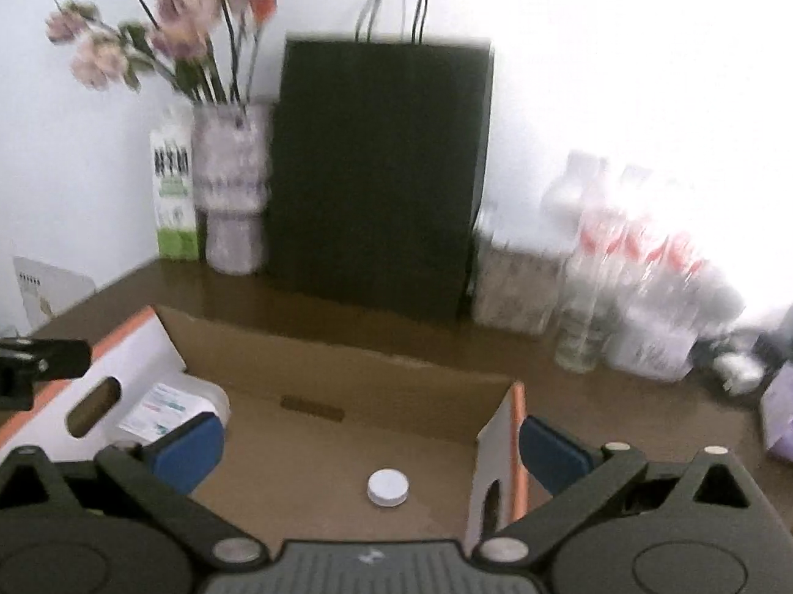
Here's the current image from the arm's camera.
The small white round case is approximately 3.1cm in width.
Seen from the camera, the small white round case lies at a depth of 31.2cm.
